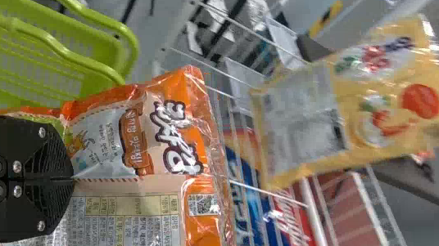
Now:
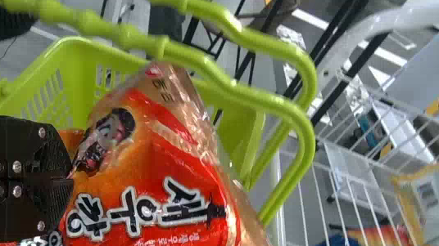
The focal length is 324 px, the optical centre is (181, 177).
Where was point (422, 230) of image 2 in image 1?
[262, 129]
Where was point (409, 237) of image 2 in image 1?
[255, 135]
